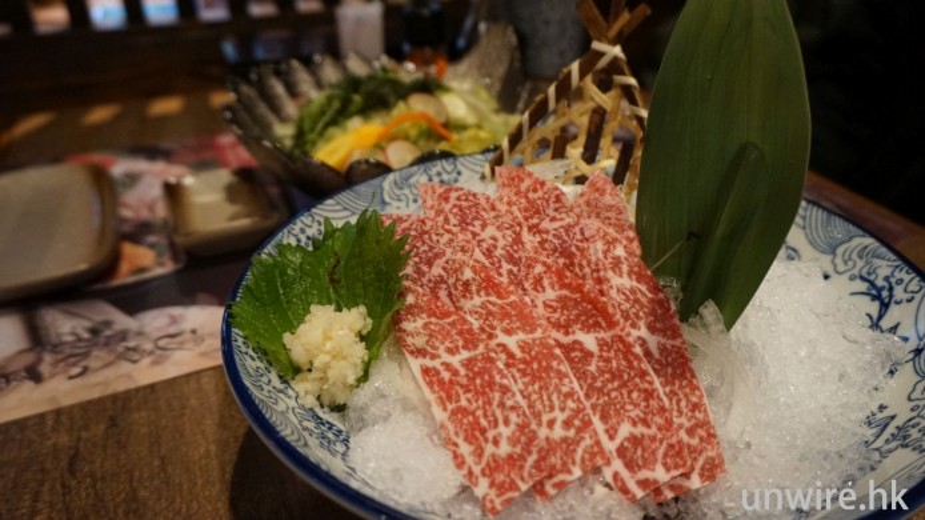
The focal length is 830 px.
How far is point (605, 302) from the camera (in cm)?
31.3
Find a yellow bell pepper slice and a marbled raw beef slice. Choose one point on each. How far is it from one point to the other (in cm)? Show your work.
Yellow bell pepper slice: at (348, 144), depth ≈ 55.5 cm
Marbled raw beef slice: at (657, 354), depth ≈ 30.9 cm
Offset across the image ≈ 18.5 cm
Depth offset = 55.5 - 30.9 = 24.6 cm
Distance = √(offset across the image² + depth offset²) = √(18.5² + 24.6²) = 30.8 cm
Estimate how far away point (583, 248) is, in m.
0.329
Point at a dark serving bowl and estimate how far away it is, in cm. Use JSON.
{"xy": [320, 72], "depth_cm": 69.5}
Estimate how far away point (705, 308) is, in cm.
33.4
